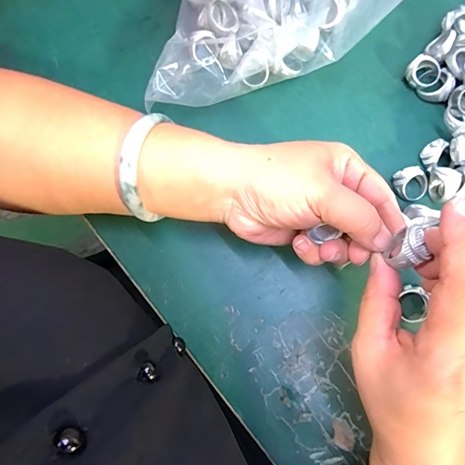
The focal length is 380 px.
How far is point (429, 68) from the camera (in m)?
0.30
